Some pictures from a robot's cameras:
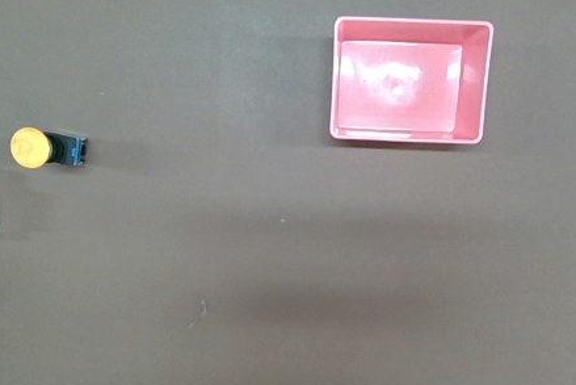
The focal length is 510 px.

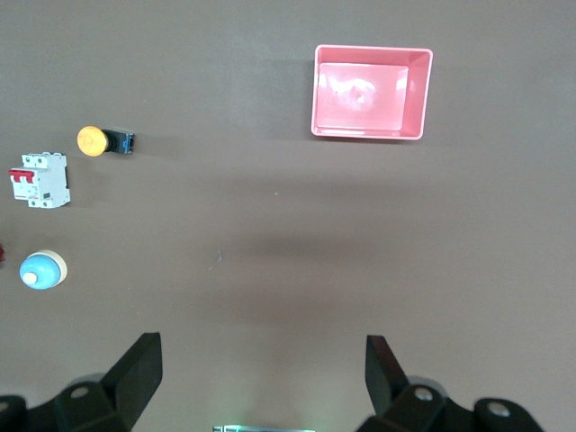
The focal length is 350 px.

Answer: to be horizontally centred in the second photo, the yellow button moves right.
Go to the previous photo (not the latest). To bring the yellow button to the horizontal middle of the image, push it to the right.
